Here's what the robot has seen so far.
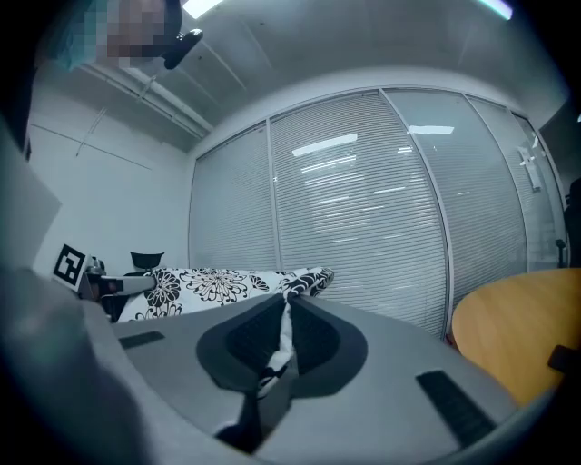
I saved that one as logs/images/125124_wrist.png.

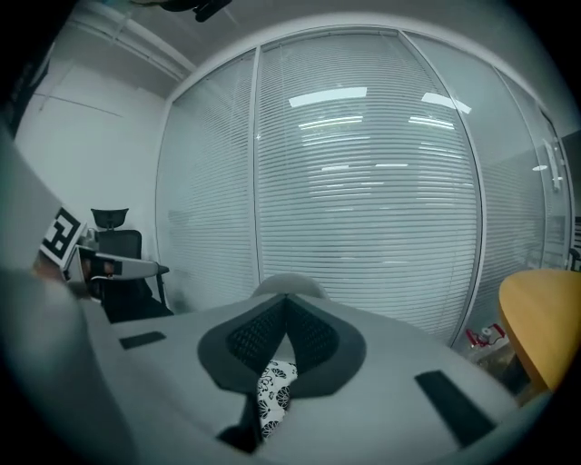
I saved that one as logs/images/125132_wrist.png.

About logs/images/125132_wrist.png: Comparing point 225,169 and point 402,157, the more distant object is point 225,169.
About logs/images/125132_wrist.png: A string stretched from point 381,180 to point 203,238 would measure 0.950 m.
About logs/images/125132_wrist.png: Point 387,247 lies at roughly 0.454 m from the camera.
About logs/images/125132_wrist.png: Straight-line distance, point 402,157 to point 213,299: 1.236 m.
